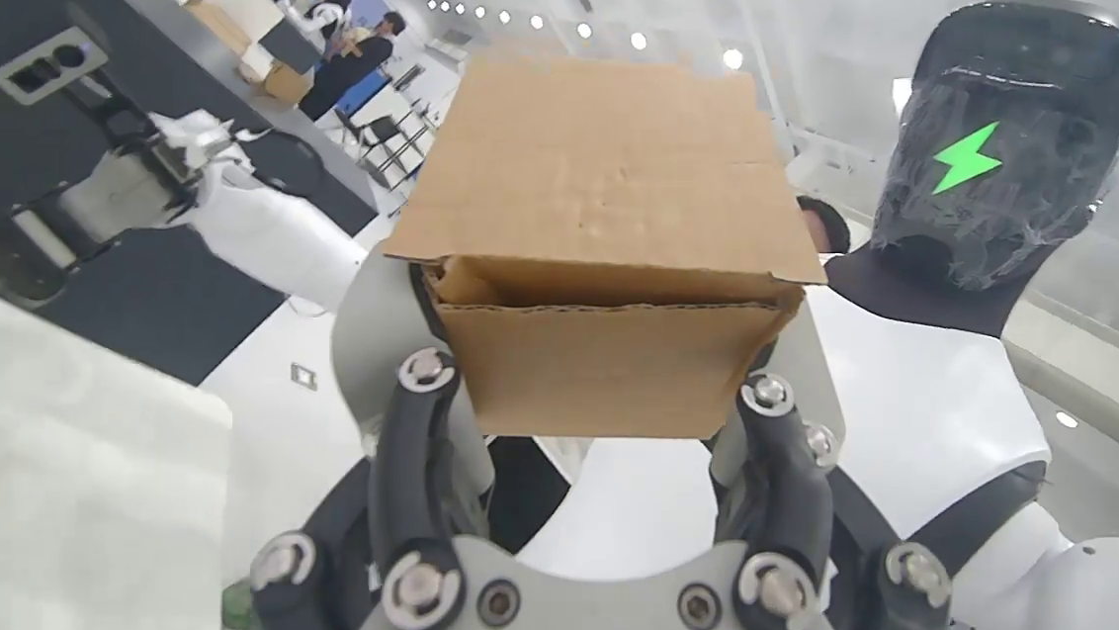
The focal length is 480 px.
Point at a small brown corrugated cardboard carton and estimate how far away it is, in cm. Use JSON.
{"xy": [607, 234], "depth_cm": 8.9}
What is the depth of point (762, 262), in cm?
9.0
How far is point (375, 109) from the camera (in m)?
6.502
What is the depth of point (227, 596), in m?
1.065
